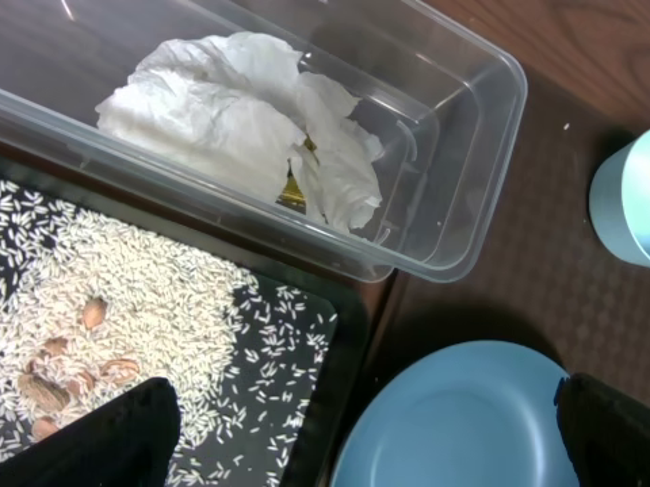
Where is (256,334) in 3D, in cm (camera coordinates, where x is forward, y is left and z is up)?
(28.7, 4.3, -5.9)

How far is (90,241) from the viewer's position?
271mm

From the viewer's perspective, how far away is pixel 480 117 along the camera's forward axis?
0.859 feet

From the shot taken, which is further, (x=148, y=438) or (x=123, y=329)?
(x=123, y=329)

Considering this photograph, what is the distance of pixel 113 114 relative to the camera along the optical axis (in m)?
0.22

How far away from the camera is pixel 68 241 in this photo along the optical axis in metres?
0.27

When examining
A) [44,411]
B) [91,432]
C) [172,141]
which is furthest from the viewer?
[44,411]

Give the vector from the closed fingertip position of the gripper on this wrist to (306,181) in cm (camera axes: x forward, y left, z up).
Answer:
(15.3, 1.7, 6.8)

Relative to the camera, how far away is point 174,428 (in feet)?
0.32

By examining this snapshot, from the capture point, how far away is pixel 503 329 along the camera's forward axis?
0.33 meters

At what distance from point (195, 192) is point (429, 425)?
22.0 cm

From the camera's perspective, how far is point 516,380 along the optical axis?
12.04 inches

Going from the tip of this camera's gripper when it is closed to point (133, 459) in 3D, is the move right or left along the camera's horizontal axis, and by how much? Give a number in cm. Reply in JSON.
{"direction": "left", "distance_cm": 4.3}

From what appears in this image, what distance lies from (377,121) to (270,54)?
0.281 ft

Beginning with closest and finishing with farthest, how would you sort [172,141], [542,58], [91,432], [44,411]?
[91,432], [172,141], [44,411], [542,58]

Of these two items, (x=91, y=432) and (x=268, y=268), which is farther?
(x=268, y=268)

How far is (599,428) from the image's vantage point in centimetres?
7.4

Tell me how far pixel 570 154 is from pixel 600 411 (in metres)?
0.34

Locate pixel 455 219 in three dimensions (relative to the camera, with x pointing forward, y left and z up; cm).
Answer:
(25.2, -7.6, 1.4)

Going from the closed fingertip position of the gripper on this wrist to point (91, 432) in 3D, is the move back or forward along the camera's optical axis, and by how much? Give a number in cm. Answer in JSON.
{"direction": "back", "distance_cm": 2.1}

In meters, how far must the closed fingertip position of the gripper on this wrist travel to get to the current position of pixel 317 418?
0.21

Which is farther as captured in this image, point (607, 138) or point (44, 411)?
point (607, 138)

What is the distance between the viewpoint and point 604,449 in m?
0.07

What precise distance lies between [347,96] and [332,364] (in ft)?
0.58

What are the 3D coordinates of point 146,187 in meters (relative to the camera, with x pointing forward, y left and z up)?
(0.278, 0.108, 0.034)

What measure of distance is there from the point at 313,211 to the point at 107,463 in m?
0.19

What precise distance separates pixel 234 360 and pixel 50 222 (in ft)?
0.44
